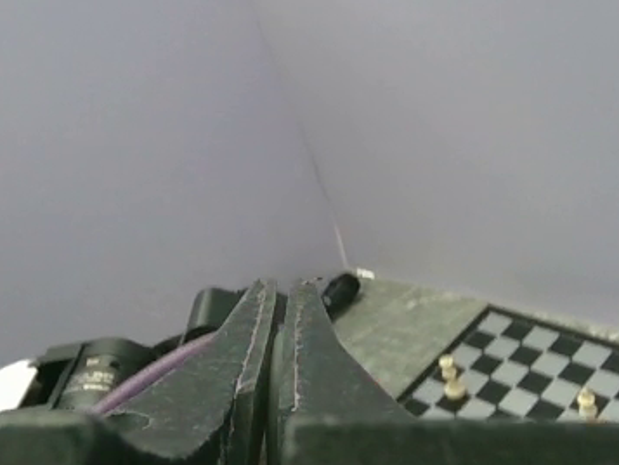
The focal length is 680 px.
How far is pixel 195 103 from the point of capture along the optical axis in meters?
0.972

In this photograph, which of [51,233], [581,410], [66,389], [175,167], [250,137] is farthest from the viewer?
[250,137]

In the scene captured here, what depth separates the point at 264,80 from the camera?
105.6cm

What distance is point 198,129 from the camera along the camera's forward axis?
981 millimetres

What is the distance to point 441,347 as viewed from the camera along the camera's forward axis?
0.970 meters

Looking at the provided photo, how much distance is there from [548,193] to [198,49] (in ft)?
1.701

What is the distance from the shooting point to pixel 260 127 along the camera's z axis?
1061 millimetres

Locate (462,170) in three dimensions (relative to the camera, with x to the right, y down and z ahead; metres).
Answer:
(0.208, -0.085, 0.929)

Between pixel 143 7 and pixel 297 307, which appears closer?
pixel 297 307

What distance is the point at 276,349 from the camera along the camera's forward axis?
0.339 feet

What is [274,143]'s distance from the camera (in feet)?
3.558

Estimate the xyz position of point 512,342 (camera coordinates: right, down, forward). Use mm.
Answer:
(267, 144, 899)

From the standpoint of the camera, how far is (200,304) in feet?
1.161

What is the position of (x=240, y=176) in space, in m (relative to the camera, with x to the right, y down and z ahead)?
(-0.106, -0.087, 1.042)

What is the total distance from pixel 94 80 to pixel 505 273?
0.620 meters

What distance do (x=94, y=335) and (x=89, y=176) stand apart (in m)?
0.211

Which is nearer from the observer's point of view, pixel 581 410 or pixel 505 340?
pixel 581 410

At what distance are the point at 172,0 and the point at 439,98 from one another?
0.389 m

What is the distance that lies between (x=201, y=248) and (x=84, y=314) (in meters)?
0.199

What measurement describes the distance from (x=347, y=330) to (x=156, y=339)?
11.61 inches

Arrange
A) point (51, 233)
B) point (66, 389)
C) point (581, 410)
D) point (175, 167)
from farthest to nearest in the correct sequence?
point (175, 167) > point (51, 233) > point (581, 410) > point (66, 389)

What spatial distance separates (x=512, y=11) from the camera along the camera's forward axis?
0.751m

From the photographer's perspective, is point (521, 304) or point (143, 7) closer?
point (143, 7)
